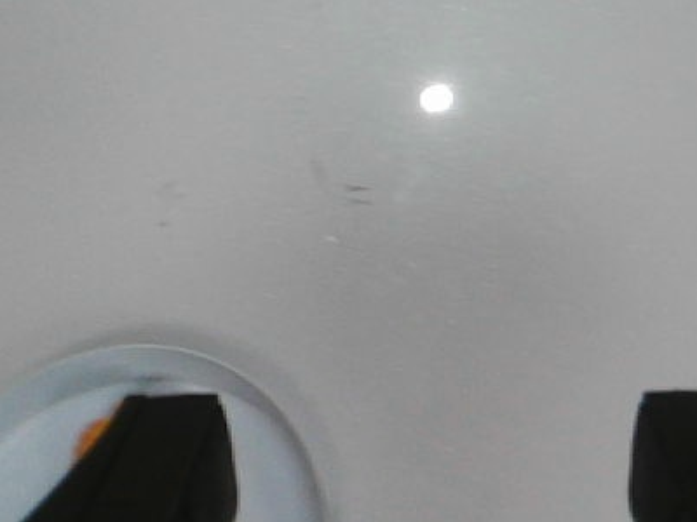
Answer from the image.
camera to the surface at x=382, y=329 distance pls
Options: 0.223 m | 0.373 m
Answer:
0.373 m
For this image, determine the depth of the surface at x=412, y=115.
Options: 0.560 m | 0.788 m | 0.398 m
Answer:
0.398 m
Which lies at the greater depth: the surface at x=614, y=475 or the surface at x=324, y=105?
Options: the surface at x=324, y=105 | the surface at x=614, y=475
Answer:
the surface at x=324, y=105
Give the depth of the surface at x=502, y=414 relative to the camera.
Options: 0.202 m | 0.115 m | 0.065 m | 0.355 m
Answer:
0.355 m
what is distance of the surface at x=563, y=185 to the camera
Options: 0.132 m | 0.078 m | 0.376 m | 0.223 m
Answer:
0.376 m
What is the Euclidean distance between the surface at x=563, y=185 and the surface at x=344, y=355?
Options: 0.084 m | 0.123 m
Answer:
0.123 m
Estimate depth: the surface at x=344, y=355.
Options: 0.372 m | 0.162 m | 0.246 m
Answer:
0.372 m
